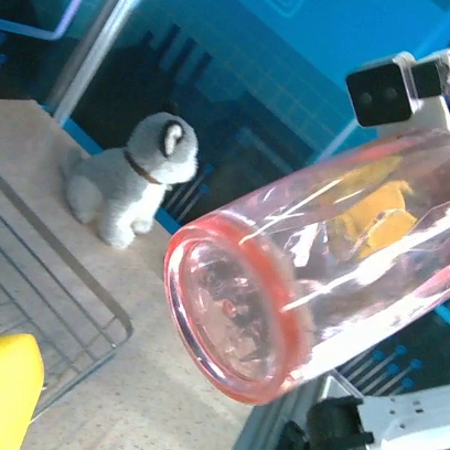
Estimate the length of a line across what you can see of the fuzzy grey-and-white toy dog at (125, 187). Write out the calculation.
True size ≈ 22.8 cm
Endpoints: (80, 221), (196, 136)
Size in pixels = √((196 - 80)² + (221 - 136)²) = 144 px
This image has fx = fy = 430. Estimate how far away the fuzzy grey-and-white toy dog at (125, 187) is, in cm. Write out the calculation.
Distance from the camera = focal length · true size / size in pixels = 430 · 22.8 / 144 = 68.1 cm
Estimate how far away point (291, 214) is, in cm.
13.6
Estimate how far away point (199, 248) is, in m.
0.136
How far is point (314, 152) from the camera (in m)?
0.777
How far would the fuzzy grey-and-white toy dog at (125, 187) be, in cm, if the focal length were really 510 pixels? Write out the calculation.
Distance from the camera = focal length · true size / size in pixels = 510 · 22.8 / 144 = 80.8 cm
